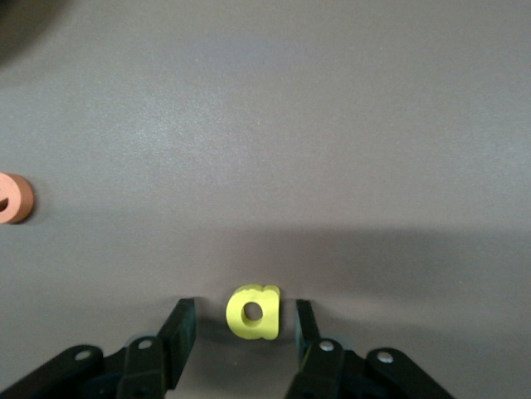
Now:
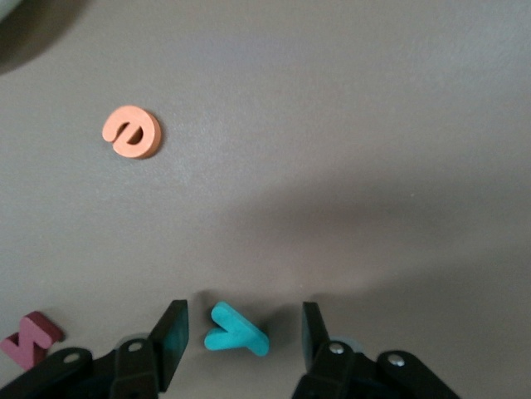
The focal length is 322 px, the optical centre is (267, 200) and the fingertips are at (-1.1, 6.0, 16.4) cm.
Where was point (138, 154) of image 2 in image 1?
[6, 219]
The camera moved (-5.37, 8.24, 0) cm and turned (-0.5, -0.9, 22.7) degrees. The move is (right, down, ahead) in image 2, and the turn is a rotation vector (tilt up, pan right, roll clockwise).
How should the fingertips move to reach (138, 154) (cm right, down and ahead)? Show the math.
Match in image 1: (6, 219)
Lens distortion: small
With the camera's turn undone = (6, 219) rotated by (0.5, 0.9, -22.7) degrees = (41, 313)
Parallax in y = 313 - 154 = 159 px
Pixels from centre = 313 - 200 = 113 px
Depth = (focal length * move down - pixels from centre * move ahead) / parallax = (322 * 8.24 - 113 * 0) / 159 = (2653.28 - 0) / 159 = 2653.28 / 159 = 16.7 cm
Right of the camera = (x - centre x) * depth / focal length = (138 - 267) * 16.7 / 322 = -6.7 cm
Down from the camera = (y - centre y) * depth / focal length = (154 - 200) * 16.7 / 322 = -2.4 cm
From the fingertips = (right, down, depth) - fingertips = (-6.7, -2.4, 16.7) - (-1.1, 6.0, 16.4) = (-5.6, -8.4, 0.3) cm
Between the fingers? no
